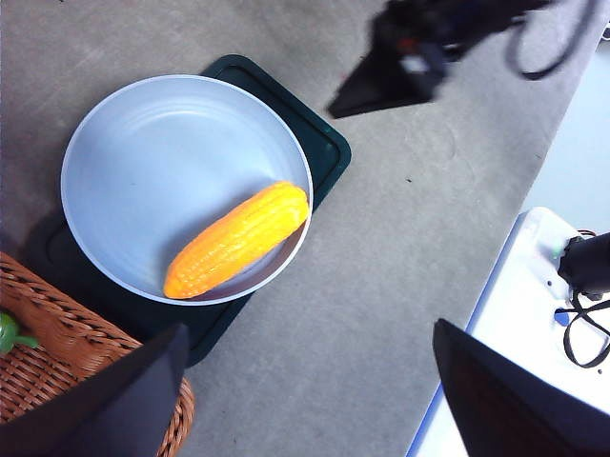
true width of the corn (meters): 0.04
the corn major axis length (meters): 0.14
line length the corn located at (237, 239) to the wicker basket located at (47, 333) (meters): 0.15
